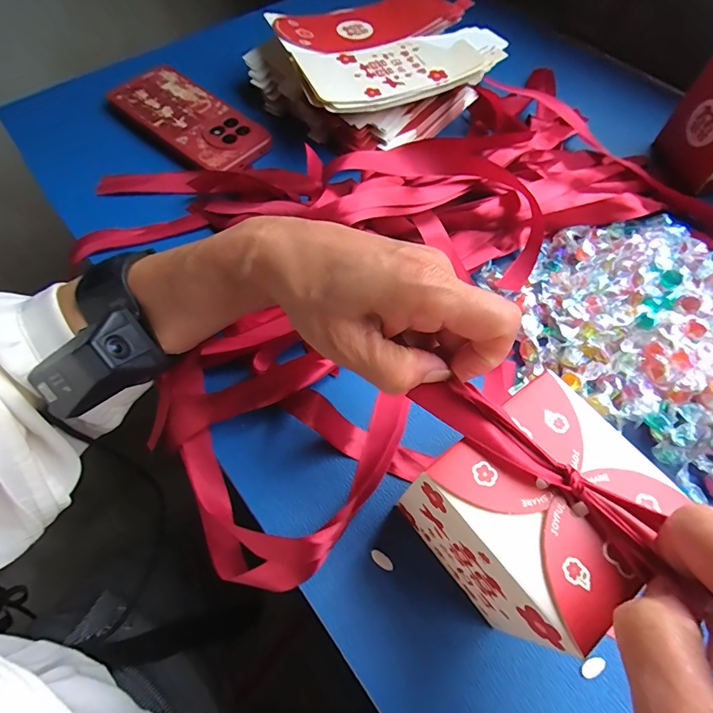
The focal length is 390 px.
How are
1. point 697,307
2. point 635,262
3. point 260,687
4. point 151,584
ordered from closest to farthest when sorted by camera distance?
point 697,307
point 635,262
point 151,584
point 260,687

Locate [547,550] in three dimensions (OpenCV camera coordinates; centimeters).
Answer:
(7.1, 7.2, 14.6)

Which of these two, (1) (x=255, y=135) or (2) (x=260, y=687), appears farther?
(2) (x=260, y=687)

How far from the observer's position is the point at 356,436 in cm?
23.9

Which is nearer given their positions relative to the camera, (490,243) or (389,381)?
(389,381)

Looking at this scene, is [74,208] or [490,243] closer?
[490,243]

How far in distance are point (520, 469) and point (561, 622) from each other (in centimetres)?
5.2

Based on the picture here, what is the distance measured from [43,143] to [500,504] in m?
0.578

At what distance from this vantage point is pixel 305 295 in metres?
0.168

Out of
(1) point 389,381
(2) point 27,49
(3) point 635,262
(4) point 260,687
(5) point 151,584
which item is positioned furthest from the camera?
(2) point 27,49

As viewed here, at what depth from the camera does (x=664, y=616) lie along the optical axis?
0.116 metres

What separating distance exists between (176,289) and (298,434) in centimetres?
11.1

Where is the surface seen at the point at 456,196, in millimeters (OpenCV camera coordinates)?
(82, -131, 323)

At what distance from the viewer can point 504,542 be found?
0.149 m

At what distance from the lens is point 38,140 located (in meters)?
0.434

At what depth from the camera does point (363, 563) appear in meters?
0.216

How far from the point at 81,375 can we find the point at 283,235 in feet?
0.364

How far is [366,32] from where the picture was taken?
0.397 metres

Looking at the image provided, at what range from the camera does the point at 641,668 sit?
0.361ft

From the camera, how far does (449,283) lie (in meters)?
0.154

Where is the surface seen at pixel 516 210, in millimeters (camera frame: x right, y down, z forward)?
(130, -119, 322)

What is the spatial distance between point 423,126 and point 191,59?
10.93 inches

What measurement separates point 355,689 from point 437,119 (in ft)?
2.168
